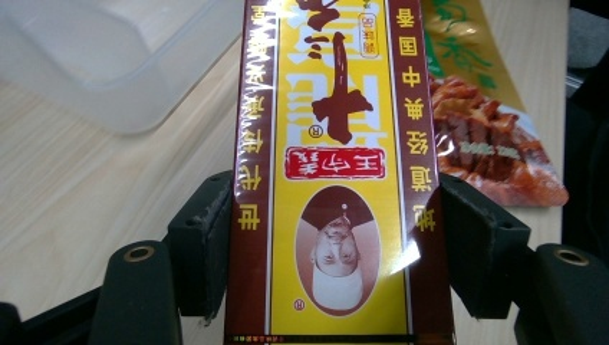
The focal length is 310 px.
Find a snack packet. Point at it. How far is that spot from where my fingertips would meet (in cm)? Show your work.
Where the fingertips would meet: at (331, 193), depth ~ 11.4 cm
Snack packet: at (339, 269), depth ~ 7.3 cm
Ahead = object depth - fingertip depth = 7.3 - 11.4 = -4.1 cm
Right of the fingertips ~ -0.1 cm
Down from the fingertips ~ 1.5 cm
Total distance = sqrt(ahead**2 + right**2 + down**2) = sqrt((-4.1)**2 + (-0.1)**2 + 1.5**2) = 4.4 cm
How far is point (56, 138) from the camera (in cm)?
18.1
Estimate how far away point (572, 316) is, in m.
0.05
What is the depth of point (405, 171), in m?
0.08
